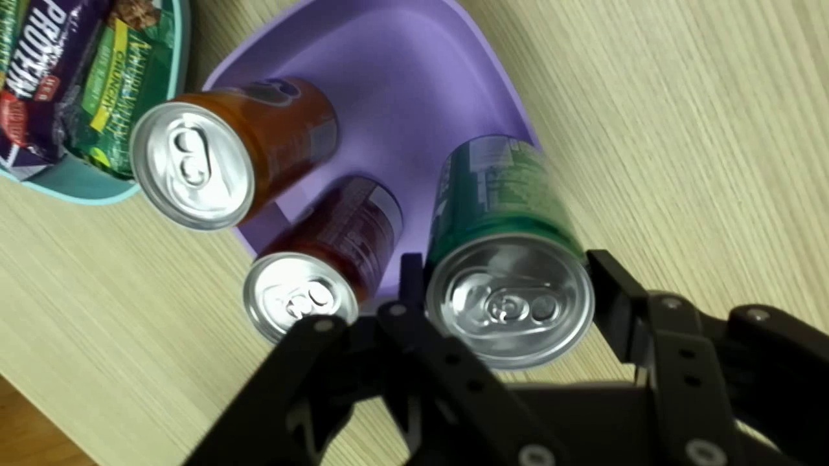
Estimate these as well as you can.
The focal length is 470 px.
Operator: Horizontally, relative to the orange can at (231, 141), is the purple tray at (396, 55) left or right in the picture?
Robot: right
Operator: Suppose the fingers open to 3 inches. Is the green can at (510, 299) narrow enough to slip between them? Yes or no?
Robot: yes
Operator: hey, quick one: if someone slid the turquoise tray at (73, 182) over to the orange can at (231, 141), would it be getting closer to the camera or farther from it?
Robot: closer
